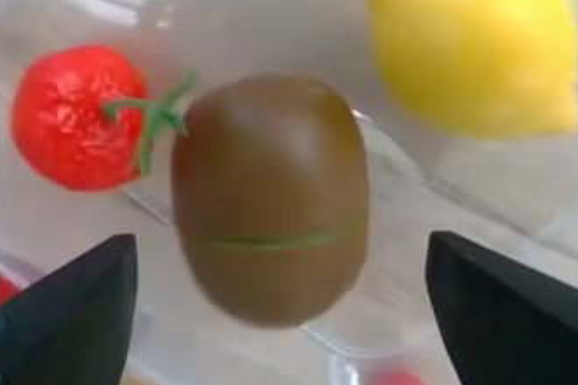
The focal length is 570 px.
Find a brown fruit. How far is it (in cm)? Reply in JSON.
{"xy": [270, 194], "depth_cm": 12.5}
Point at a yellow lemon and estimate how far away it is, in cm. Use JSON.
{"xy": [474, 37], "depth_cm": 12.3}
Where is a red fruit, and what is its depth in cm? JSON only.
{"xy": [80, 115], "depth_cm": 14.0}
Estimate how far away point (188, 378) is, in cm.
21.9
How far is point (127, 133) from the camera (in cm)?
14.6
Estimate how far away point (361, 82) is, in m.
0.17
